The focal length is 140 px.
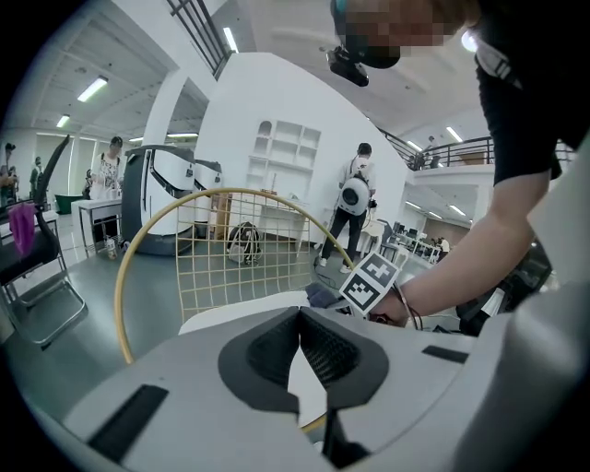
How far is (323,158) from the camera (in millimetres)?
2033

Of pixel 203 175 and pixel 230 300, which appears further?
pixel 203 175

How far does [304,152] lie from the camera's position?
1992 millimetres

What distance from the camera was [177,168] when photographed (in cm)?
96.1

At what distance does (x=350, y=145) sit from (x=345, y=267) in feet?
6.553

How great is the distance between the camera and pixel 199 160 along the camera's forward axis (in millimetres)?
1474

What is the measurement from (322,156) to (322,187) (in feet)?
1.675

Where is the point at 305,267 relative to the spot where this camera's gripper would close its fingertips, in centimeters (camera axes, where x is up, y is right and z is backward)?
(-31.7, 8.7, -155.6)

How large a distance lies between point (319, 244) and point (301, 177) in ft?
3.902

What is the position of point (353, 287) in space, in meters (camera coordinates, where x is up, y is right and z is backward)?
(-0.086, 0.096, -0.224)

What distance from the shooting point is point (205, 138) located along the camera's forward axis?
1824 mm

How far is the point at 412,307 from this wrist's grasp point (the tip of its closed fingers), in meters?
0.203

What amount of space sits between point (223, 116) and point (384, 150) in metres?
2.911

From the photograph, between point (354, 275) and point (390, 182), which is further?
point (390, 182)

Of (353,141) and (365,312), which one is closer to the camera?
(365,312)

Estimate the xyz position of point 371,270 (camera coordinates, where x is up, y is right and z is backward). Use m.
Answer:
(-0.055, 0.122, -0.211)

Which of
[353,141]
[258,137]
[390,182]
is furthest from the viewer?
[390,182]

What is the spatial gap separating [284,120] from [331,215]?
5.393ft

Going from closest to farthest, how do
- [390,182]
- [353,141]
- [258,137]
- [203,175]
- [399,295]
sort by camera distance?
[399,295] < [203,175] < [258,137] < [353,141] < [390,182]

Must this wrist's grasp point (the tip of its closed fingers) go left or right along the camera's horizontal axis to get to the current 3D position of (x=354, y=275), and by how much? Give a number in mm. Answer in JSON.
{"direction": "right", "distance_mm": 86}

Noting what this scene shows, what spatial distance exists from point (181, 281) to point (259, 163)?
1851mm

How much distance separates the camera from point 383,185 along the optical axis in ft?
7.495

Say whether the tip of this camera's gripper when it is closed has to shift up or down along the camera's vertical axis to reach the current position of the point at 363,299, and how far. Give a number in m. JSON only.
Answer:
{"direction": "down", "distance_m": 0.050}

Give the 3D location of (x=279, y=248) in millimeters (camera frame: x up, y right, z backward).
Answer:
(-165, -267, -2054)

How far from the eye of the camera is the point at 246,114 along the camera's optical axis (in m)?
1.755

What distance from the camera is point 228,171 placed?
1.956 meters

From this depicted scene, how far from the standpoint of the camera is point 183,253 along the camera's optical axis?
48.51 inches
